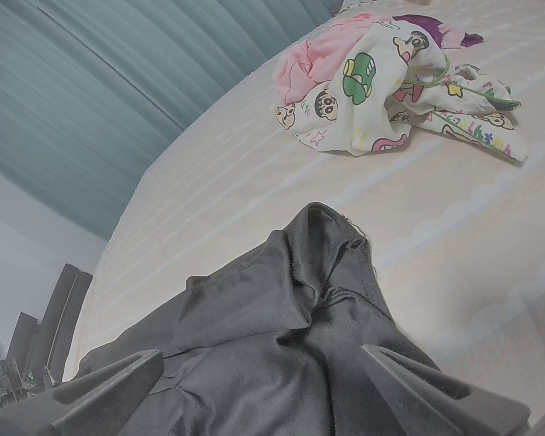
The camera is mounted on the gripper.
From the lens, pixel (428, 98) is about 166 mm away.
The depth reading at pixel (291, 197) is 254 mm.
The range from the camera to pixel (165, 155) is 1105 mm.
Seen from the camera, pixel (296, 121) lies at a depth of 289 mm.
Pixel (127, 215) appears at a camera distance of 898 mm.
